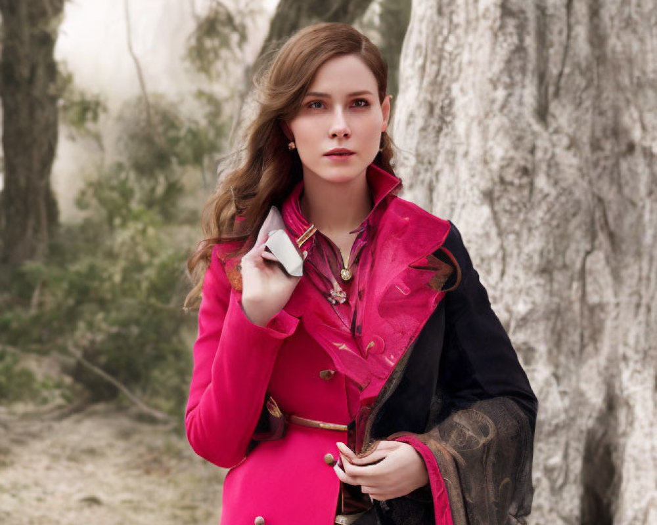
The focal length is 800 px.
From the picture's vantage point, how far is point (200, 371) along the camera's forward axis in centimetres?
164

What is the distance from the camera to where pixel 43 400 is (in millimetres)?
6520

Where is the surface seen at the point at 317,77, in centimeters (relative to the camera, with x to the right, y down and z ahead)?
(-2, -36, 155)

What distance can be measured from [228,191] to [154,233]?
5.11m

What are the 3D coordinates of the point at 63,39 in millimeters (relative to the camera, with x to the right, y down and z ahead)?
(-2256, -1903, 6840)

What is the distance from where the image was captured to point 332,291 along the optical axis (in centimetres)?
158

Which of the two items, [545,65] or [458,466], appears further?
[545,65]

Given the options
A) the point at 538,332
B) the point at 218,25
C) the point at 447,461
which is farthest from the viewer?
the point at 218,25

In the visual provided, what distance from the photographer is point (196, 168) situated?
680cm

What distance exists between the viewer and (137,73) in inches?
264

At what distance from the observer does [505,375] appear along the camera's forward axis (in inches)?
62.8

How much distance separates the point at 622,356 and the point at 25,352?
5.21 m

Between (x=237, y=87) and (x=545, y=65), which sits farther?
(x=237, y=87)

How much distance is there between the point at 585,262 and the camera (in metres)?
2.65

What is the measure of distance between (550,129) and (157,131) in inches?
185

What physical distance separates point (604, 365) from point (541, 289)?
0.34 m

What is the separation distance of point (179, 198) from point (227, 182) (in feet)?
17.0

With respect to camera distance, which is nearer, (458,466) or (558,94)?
(458,466)

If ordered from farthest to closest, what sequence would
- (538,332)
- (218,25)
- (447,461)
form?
(218,25) → (538,332) → (447,461)

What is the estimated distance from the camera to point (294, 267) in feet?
4.94

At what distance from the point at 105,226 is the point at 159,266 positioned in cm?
65

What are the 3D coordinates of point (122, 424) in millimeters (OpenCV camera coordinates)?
(-1657, 1308, 6469)

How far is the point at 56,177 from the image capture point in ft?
22.9
